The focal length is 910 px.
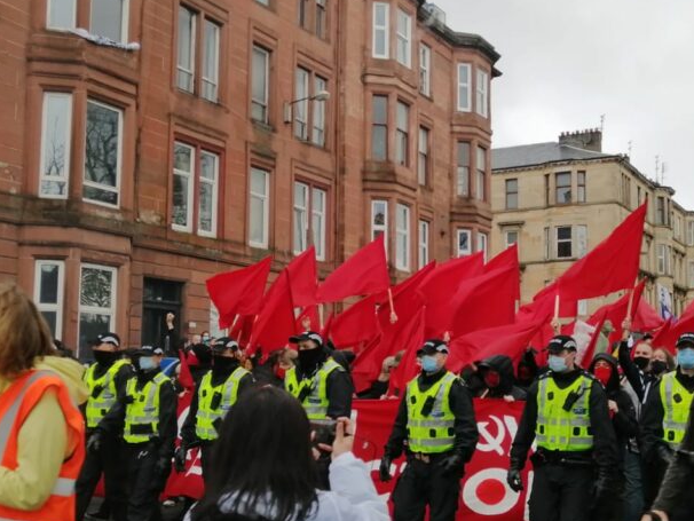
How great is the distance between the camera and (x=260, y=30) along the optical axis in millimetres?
25788

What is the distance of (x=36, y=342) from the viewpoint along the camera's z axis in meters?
3.39

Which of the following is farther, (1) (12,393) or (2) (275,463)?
(1) (12,393)

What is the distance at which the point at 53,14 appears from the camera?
20.1m

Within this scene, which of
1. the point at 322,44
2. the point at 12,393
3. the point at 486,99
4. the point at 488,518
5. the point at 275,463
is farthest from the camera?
the point at 486,99

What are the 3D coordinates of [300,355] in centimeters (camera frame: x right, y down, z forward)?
(-43, 90, 862)

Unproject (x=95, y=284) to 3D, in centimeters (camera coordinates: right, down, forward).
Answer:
(-530, 52, 1977)

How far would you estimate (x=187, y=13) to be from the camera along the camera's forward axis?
932 inches

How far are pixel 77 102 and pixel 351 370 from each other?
1098cm

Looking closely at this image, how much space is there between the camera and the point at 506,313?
1173 cm

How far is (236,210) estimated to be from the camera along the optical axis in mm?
24458

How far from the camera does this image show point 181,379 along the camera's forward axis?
40.3ft

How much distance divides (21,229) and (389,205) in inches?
526

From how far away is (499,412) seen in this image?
8359 millimetres

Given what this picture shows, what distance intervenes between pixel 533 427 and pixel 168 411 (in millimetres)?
3351

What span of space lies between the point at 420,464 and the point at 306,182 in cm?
2043

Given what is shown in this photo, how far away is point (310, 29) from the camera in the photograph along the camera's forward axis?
27.9 m

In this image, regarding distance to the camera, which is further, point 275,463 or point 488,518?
point 488,518

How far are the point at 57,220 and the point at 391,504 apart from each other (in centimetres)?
1331

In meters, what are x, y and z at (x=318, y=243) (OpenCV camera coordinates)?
(-0.83, -0.51, 27.73)

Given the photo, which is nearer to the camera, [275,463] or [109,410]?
[275,463]

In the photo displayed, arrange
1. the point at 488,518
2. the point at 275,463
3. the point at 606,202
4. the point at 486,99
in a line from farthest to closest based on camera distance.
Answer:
the point at 606,202 > the point at 486,99 > the point at 488,518 > the point at 275,463

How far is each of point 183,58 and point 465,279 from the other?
13.9m
